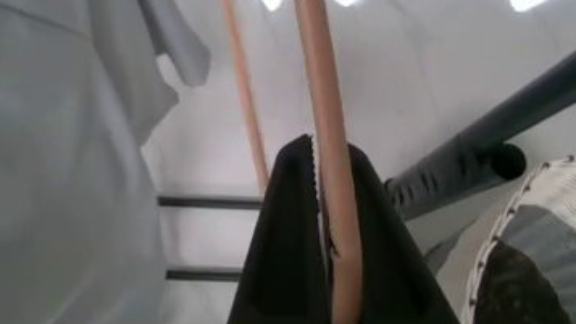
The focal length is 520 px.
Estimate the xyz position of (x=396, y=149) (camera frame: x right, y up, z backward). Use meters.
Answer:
(0.235, 0.029, -1.161)

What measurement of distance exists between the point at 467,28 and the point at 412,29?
0.14 m

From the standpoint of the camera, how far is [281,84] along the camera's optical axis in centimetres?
116.7

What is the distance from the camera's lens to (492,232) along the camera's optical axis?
623 millimetres

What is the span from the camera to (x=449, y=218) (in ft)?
3.65

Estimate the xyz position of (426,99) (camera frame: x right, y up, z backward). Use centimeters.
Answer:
(31.2, 14.3, -119.8)

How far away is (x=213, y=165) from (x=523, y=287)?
0.65 meters

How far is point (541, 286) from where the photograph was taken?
37.35 inches

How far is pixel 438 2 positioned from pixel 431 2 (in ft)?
0.05

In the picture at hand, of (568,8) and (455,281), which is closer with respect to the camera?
(455,281)

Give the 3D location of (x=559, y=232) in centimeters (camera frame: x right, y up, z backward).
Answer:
(45.6, -12.0, -88.8)

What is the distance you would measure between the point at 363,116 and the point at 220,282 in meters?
0.48

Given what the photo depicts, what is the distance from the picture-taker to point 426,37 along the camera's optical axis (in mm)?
1237

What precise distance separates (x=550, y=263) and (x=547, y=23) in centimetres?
65.3

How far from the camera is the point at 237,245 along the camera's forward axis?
1.06 m

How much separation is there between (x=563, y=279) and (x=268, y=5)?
833 mm

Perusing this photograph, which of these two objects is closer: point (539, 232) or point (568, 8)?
point (539, 232)

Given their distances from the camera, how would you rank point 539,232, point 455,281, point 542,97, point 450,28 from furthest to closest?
point 450,28, point 539,232, point 455,281, point 542,97

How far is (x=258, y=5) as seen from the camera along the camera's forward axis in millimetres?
1213

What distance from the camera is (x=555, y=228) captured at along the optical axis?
883 mm

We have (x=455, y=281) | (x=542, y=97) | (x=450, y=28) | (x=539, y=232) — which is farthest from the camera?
(x=450, y=28)

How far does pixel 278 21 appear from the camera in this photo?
3.960ft

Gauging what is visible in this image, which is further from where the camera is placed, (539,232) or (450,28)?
(450,28)
